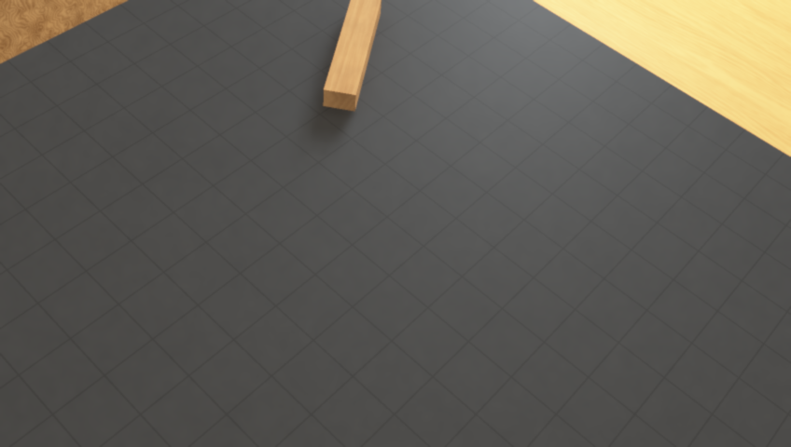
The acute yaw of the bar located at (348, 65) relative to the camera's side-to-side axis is 81 degrees.
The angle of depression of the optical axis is 53 degrees.
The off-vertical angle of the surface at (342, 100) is 0 degrees.
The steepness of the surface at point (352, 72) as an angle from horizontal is 0 degrees.
